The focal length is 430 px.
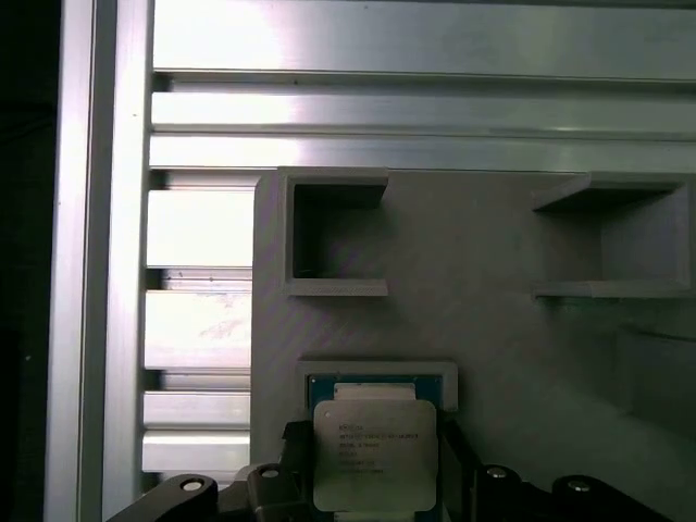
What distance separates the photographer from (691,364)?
0.440 ft

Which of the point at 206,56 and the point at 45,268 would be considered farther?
the point at 45,268

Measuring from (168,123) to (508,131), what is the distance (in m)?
0.138

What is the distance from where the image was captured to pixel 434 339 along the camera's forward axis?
0.542ft

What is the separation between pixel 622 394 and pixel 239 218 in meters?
0.164

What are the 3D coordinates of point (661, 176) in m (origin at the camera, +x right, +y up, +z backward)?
(0.097, 0.027, -0.131)

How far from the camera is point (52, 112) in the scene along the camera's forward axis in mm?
985

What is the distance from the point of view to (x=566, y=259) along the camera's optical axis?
6.57 inches

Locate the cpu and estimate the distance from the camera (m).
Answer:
[376,451], 0.145 m

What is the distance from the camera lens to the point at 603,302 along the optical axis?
0.166 metres

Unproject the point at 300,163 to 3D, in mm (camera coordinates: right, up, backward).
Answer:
(-18, 41, -173)

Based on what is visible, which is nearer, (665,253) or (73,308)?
(665,253)

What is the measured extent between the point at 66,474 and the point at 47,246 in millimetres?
1010

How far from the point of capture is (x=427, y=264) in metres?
0.166

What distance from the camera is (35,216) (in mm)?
983

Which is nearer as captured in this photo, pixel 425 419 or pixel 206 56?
pixel 425 419

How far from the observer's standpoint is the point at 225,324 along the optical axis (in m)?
0.170

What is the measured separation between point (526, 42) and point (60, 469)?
0.253 meters
